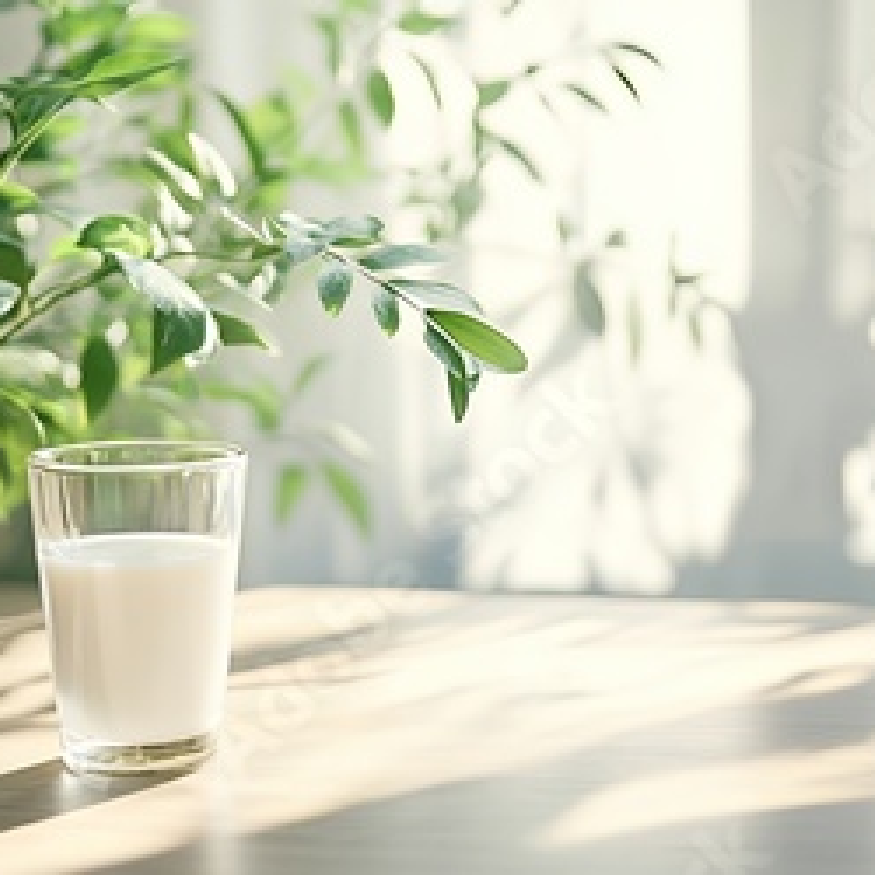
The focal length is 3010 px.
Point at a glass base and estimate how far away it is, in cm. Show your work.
Position in the image: (138, 757)
Edges: (64, 757), (215, 747)
Size in the image = √((215 − 64)² + (757 − 747)²) = 151 px
True size ≈ 5.5 cm
Distance from the camera = focal length × true size ÷ size in the image = 3010 × 5.5 ÷ 151 = 109.6 cm
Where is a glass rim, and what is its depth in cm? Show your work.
Position in the image: (145, 446)
Edges: (29, 460), (243, 453)
Size in the image = √((243 − 29)² + (460 − 453)²) = 214 px
True size ≈ 8.0 cm
Distance from the camera = focal length × true size ÷ size in the image = 3010 × 8.0 ÷ 214 = 112.5 cm
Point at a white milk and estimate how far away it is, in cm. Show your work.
Position in the image: (141, 635)
Edges: (131, 743), (148, 533)
Size in the image = √((148 − 131)² + (743 − 533)²) = 211 px
True size ≈ 7.5 cm
Distance from the camera = focal length × true size ÷ size in the image = 3010 × 7.5 ÷ 211 = 107.0 cm
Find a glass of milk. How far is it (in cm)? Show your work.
Position in the image: (138, 596)
Edges: (138, 442), (138, 771)
Size in the image = 771 − 442 = 329 px
True size ≈ 11.8 cm
Distance from the camera = focal length × true size ÷ size in the image = 3010 × 11.8 ÷ 329 = 108.0 cm
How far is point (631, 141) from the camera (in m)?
1.38
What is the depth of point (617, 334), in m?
1.40
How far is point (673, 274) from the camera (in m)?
1.36
